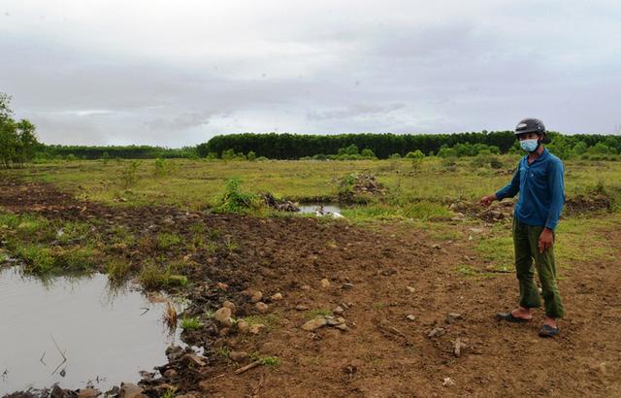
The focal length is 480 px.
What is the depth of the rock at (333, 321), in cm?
510.5
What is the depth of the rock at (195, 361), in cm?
437.5
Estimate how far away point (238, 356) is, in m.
4.418
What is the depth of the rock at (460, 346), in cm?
436.1
